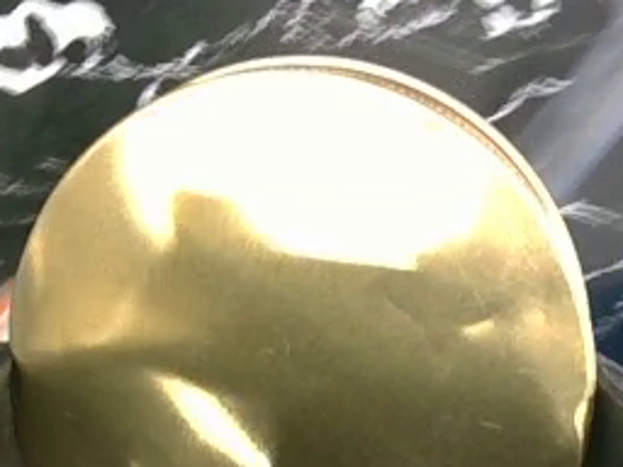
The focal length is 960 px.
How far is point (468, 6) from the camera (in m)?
0.36
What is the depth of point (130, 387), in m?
0.13
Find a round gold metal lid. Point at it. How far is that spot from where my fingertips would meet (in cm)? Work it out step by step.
Where the fingertips would meet: at (297, 368), depth: about 14.9 cm
Round gold metal lid: at (302, 329), depth: about 12.2 cm
Forward = object depth - fingertip depth = 12.2 - 14.9 = -2.7 cm
Right of the fingertips: about 0.1 cm
Down from the fingertips: about -0.8 cm
Total distance = sqrt(forward^2 + right^2 + down^2) = sqrt((-2.7)^2 + 0.1^2 + (-0.8)^2) = 2.8 cm
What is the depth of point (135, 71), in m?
0.30
